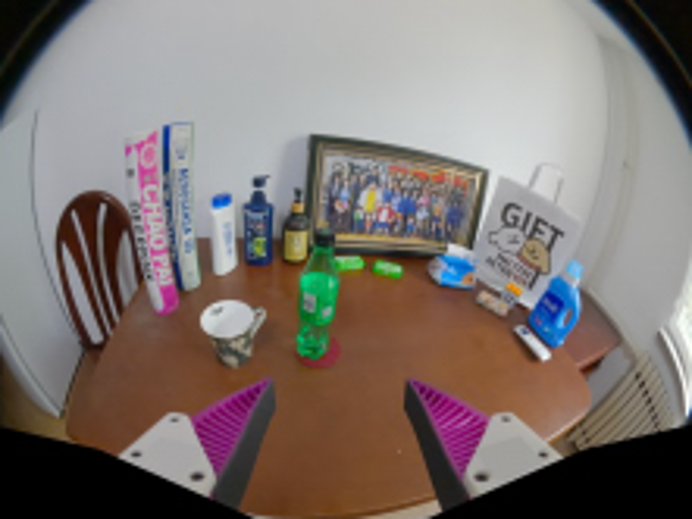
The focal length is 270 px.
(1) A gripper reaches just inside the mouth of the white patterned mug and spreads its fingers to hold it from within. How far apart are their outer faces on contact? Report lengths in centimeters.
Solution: Roughly 8.6 centimetres.
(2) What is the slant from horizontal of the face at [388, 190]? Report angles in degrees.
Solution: Roughly 80 degrees.
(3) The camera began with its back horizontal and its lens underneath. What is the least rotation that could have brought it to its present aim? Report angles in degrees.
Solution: Roughly 61 degrees.
